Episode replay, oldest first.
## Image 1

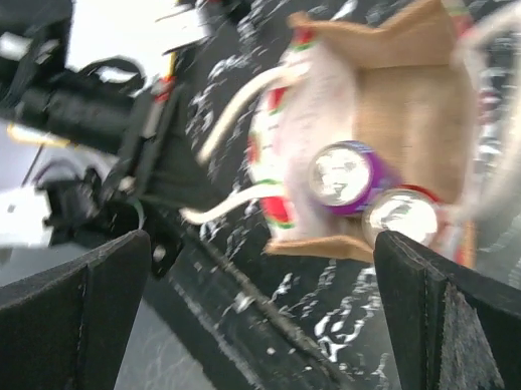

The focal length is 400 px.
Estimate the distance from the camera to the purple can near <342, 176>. 32.6 cm
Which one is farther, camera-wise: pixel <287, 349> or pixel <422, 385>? pixel <287, 349>
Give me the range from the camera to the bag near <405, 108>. 41.4 cm
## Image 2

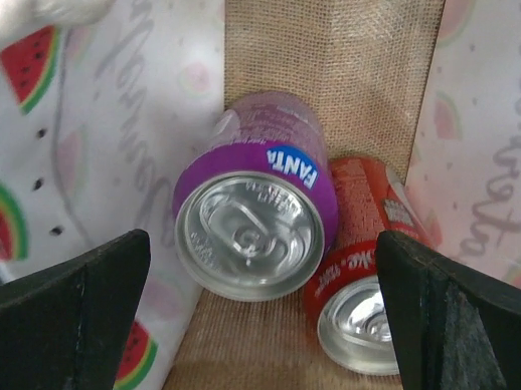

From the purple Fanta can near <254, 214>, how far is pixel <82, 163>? 6.0 cm
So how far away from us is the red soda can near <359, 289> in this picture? 15.0 cm
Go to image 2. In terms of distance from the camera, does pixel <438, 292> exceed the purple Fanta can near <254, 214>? no
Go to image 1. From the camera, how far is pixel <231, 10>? 53.7 cm
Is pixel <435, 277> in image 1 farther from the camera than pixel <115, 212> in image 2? no
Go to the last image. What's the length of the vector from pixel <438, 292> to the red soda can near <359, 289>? 6.0 cm
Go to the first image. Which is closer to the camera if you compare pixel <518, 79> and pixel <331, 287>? pixel <518, 79>
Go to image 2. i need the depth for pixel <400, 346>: 12.0 cm
